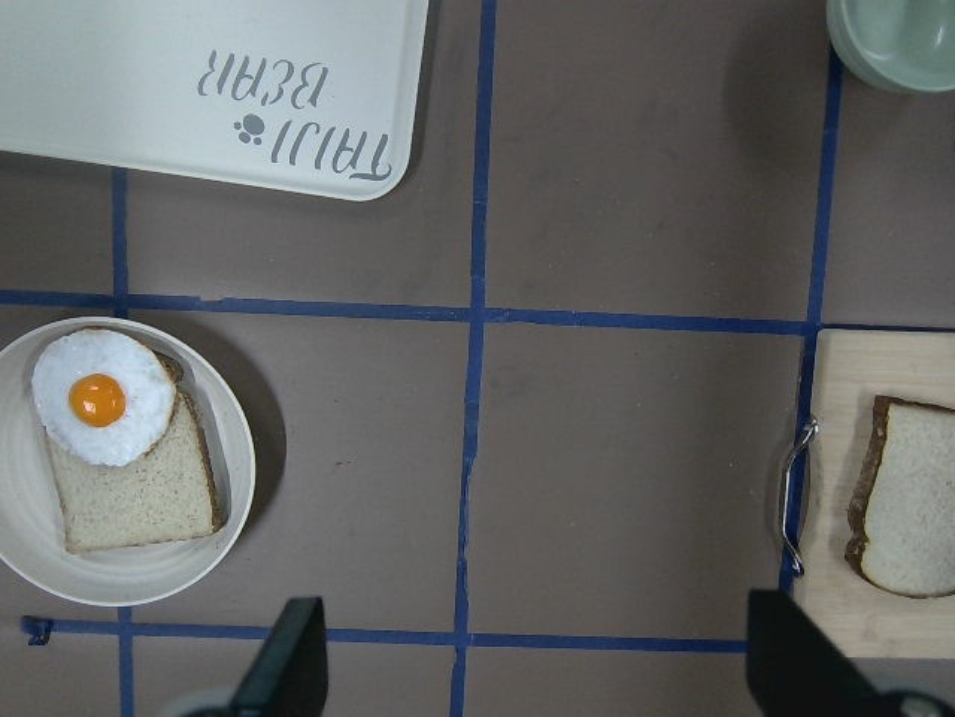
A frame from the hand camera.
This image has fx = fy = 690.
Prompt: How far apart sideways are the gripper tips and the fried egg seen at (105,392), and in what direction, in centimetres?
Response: For the fried egg seen at (105,392): 26cm to the left.

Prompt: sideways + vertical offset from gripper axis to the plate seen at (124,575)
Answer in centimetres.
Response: In the gripper's own frame, pointing the fingers straight at the plate seen at (124,575) calls for a shift of 26cm to the left and 13cm down.

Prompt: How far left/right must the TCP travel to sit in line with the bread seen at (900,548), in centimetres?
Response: 28cm to the right, roughly.

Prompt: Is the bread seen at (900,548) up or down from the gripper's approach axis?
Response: To aim directly at the bread seen at (900,548), the end effector must shift, in its own frame, down.

